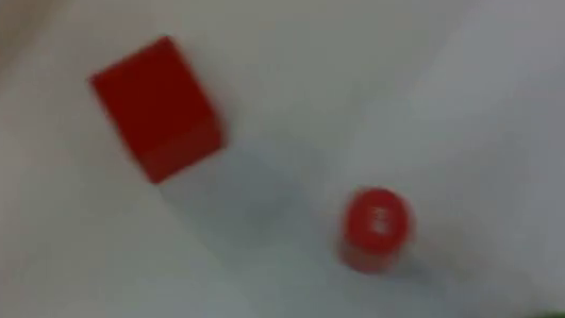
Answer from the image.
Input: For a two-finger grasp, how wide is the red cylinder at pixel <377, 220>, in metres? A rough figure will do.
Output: Probably around 0.03 m.
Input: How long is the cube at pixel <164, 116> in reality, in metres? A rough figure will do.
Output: Roughly 0.06 m at its longest.
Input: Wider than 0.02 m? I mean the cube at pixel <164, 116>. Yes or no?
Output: Yes
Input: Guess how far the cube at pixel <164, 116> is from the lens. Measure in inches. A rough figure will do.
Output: 12 in, roughly.
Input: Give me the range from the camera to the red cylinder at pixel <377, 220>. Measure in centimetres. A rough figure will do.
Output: The camera is 28 cm from the red cylinder at pixel <377, 220>.
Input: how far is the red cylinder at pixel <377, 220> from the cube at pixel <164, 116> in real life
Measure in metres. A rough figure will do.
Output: I'd say 0.11 m.
